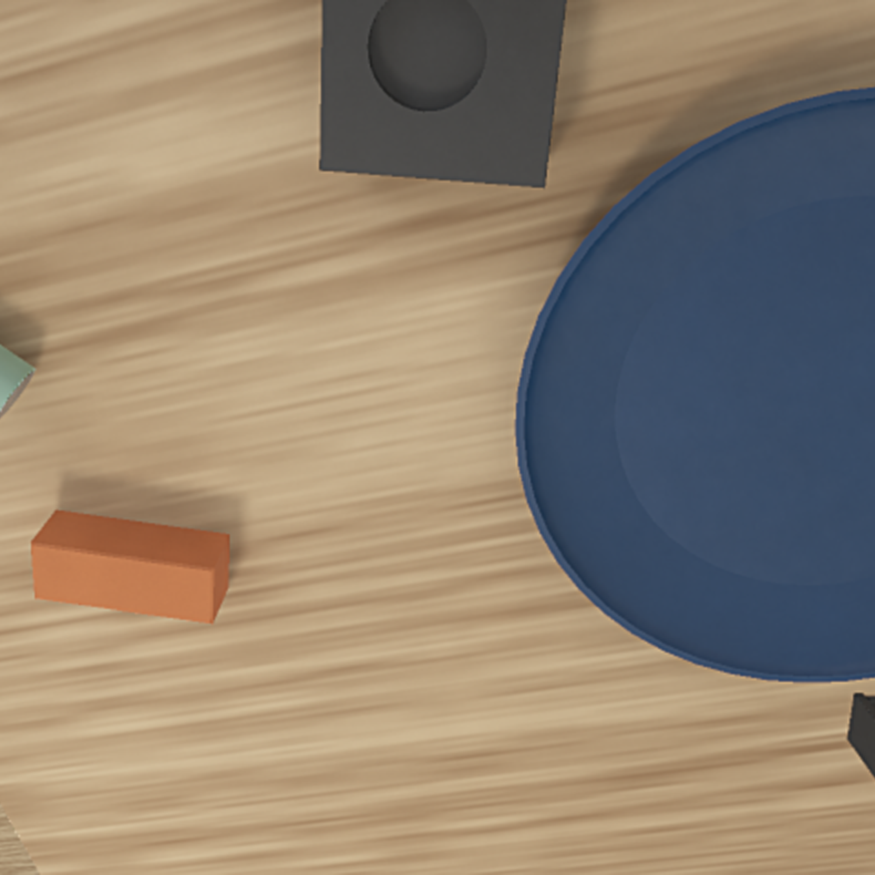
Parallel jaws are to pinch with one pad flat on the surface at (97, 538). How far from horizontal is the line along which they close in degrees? Approx. 0°.
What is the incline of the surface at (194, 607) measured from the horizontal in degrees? Approx. 0°.
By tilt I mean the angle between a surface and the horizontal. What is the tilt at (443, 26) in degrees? Approx. 0°.
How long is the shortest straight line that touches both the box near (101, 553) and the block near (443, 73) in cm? Approx. 13 cm.
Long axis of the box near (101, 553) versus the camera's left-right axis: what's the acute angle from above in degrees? Approx. 7°.
